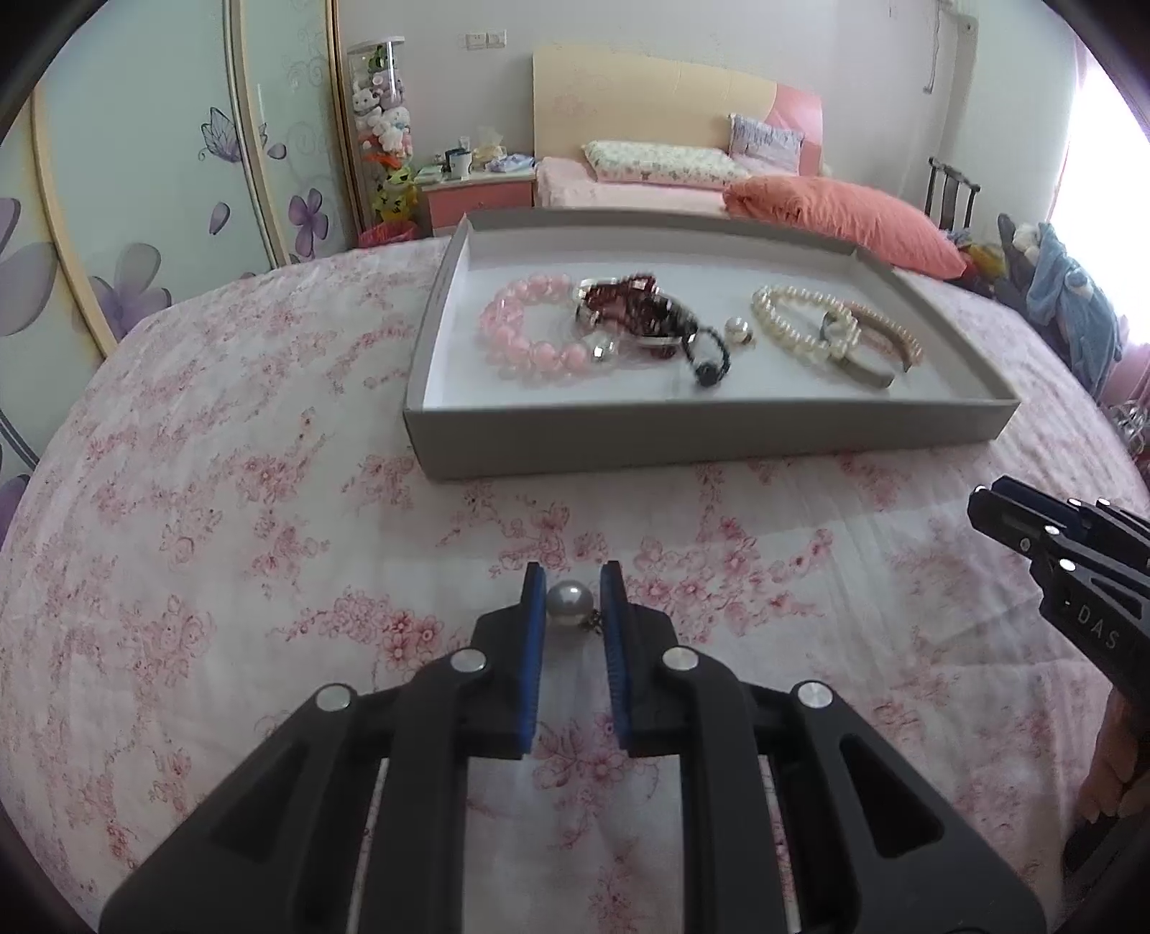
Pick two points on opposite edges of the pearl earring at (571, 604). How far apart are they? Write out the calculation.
Physical span ≈ 1.3 cm
Edges: (571, 580), (571, 626)
Span in pixels = 626 - 580 = 46 px
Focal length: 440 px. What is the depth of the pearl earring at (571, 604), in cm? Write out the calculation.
Distance = focal length · physical span / span in pixels = 440 · 1.3 / 46 = 12.4 cm
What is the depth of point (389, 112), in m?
1.26
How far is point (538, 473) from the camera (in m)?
0.16
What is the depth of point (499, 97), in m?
1.44
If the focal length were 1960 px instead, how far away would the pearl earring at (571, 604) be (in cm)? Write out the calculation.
Distance = focal length · physical span / span in pixels = 1960 · 1.3 / 46 = 55.4 cm
